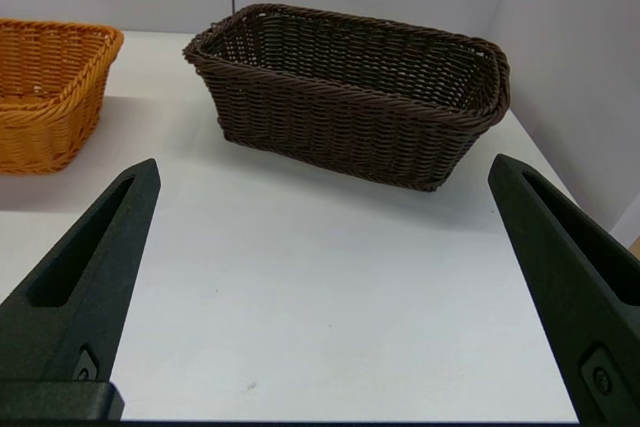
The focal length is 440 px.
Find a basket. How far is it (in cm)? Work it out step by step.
Location: (367, 96)
Edges: (192, 64), (496, 123)
Apparent size = sqrt((496 - 192)**2 + (123 - 64)**2) = 310 px
True size ~ 25.7 cm
Depth = focal length * true size / apparent size = 440 * 25.7 / 310 = 36.5 cm
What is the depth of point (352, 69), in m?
0.518
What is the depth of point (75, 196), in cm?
38.8
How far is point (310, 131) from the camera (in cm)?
39.9
